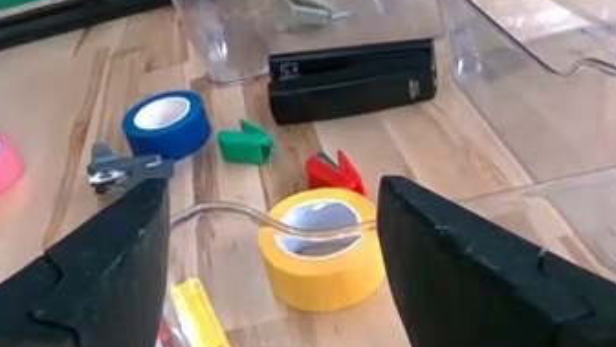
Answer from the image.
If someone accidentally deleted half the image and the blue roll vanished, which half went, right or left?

left

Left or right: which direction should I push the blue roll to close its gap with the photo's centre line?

right

